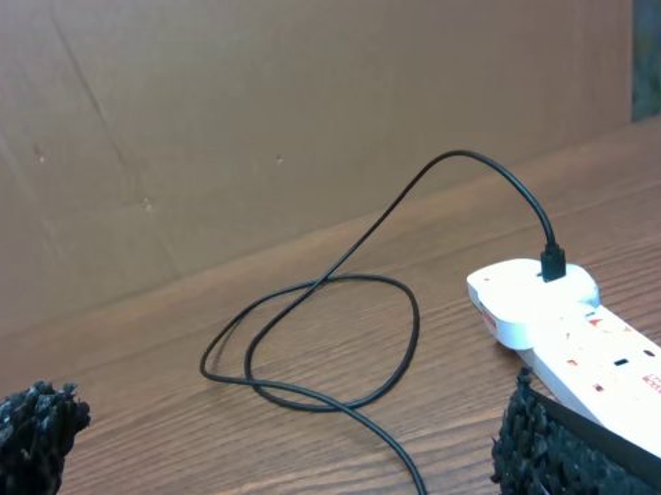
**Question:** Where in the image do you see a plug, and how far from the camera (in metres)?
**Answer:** column 552, row 261, 0.305 m

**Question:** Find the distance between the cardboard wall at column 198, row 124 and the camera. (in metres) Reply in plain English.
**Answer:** The distance between the lens and the cardboard wall at column 198, row 124 is 0.563 m.

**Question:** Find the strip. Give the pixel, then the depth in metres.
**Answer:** column 605, row 349, 0.288 m

